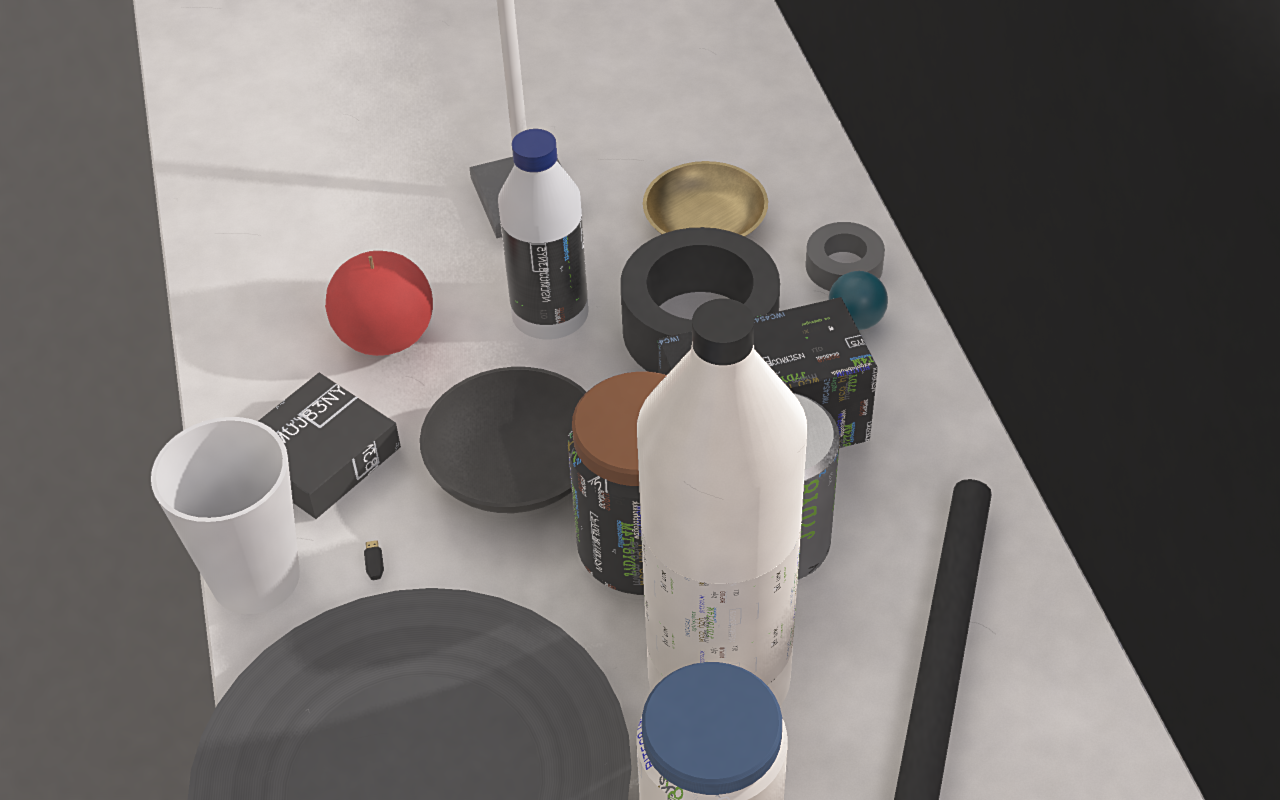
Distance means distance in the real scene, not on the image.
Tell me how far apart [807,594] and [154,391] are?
1.300 meters

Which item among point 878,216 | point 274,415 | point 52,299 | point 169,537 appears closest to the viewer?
point 274,415

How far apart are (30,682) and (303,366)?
0.843 meters

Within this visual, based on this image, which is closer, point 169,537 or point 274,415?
point 274,415

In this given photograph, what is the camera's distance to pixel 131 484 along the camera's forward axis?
82.10 inches

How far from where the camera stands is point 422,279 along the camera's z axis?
4.048ft

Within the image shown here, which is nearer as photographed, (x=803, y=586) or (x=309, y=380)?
(x=803, y=586)

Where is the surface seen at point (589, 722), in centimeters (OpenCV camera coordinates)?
(-3.0, 19.2, 103.3)

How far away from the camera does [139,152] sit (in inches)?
98.28

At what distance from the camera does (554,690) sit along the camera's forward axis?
3.453 ft

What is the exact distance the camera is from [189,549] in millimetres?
1062

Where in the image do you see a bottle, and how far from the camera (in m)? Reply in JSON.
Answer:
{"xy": [721, 505], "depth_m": 0.877}

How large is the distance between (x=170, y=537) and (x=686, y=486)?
1297 millimetres

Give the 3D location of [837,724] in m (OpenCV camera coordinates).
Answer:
(0.119, 0.195, 1.045)

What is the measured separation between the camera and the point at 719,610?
945 mm

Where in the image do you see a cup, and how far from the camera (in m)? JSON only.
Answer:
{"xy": [225, 484], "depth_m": 1.105}

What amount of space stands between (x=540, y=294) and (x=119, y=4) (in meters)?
1.771

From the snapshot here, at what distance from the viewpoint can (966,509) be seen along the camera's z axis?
1119 mm

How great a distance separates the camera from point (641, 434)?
0.892 metres
